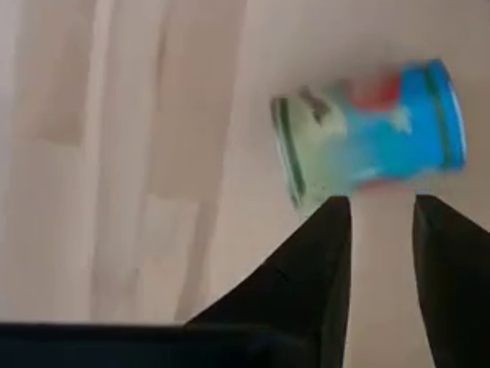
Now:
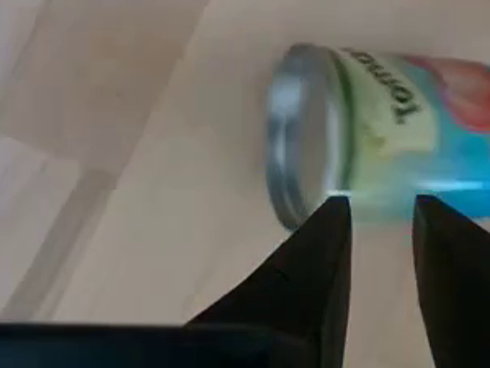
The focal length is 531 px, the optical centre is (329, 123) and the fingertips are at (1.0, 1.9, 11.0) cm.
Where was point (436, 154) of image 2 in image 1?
[348, 135]
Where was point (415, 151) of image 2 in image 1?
[333, 138]
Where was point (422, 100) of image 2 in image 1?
[332, 105]
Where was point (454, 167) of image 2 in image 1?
[365, 140]
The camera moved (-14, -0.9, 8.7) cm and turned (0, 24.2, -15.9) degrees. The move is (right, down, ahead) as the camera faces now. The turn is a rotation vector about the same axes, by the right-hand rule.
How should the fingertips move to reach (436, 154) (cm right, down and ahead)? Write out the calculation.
Match in image 1: (348, 135)
Lens distortion: small
Corrected for the turn = (348, 135) rotated by (0, -24.2, 15.9) degrees = (111, 108)
Shift in x = 111 - 436 = -325 px
Pixels from centre = 111 - 329 = -218 px
Depth = (focal length · move right - pixels from centre · move ahead) / shift = (531 · (-14) - (-218) · 8.7) / (-325) = (-7434 - (-1896.6)) / (-325) = -5537.4 / (-325) = 17.0 cm
Right of the camera = (x - centre x) · depth / focal length = (436 - 329) · 17.0 / 531 = 3.4 cm
Down from the camera = (y - centre y) · depth / focal length = (154 - 123) · 17.0 / 531 = 1.0 cm
From the fingertips = (right, down, depth) - fingertips = (3.4, 1.0, 17.0) - (1.0, 1.9, 11.0) = (2.4, -0.9, 6.0) cm
If I closed now, would that point be between the fingertips? no
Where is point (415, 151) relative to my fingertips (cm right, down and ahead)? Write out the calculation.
Match in image 1: (333, 138)
Lens distortion: small
Corrected for the turn = (333, 138) rotated by (0, -24.2, 15.9) degrees = (93, 107)
Shift in x = 93 - 415 = -322 px
Pixels from centre = 93 - 329 = -236 px
Depth = (focal length · move right - pixels from centre · move ahead) / shift = (531 · (-14) - (-236) · 8.7) / (-322) = (-7434 - (-2053.2)) / (-322) = -5380.8 / (-322) = 16.7 cm
Right of the camera = (x - centre x) · depth / focal length = (415 - 329) · 16.7 / 531 = 2.7 cm
Down from the camera = (y - centre y) · depth / focal length = (151 - 123) · 16.7 / 531 = 0.9 cm
From the fingertips = (right, down, depth) - fingertips = (2.7, 0.9, 16.7) - (1.0, 1.9, 11.0) = (1.7, -1.0, 5.7) cm
If I closed now, would that point be between the fingertips? no
